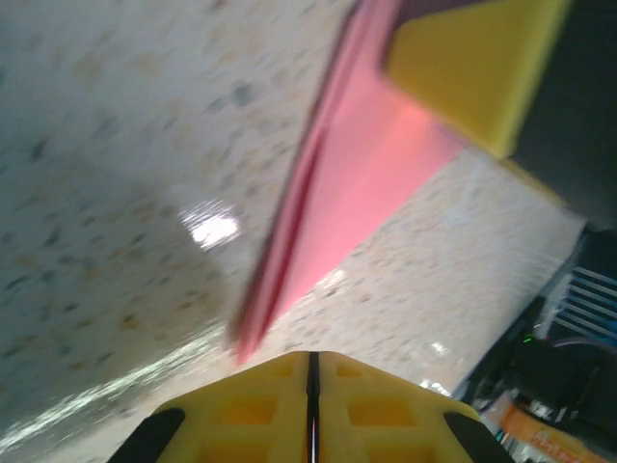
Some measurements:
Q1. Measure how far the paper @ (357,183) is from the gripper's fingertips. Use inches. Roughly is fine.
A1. roughly 2 in

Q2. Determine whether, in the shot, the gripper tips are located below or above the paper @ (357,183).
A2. below

